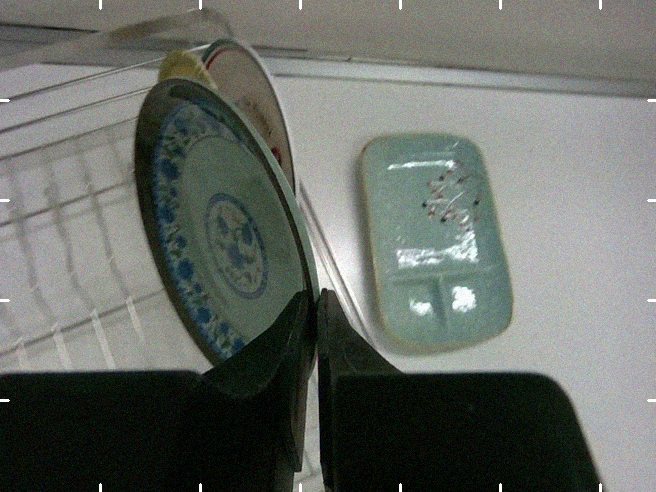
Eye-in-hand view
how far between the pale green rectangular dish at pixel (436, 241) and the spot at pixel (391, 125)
Roughly 0.140 meters.
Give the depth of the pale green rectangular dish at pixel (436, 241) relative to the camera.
Depth: 0.404 meters.
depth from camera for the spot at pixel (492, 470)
It's roughly 0.029 meters from the lens.
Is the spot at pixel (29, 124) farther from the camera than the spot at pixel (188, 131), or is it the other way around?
The more distant is the spot at pixel (29, 124).
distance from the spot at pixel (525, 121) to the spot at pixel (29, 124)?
Roughly 0.529 meters in a straight line.
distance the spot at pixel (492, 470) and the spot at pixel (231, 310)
Just about 0.197 meters.
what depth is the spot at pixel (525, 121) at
The camera is 0.470 meters from the spot at pixel (525, 121).
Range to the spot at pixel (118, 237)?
The camera is 0.377 meters from the spot at pixel (118, 237).
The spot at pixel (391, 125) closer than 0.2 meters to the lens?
no
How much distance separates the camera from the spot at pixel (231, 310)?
Depth: 0.215 meters.
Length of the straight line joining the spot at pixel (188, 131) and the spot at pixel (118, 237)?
approx 0.228 meters
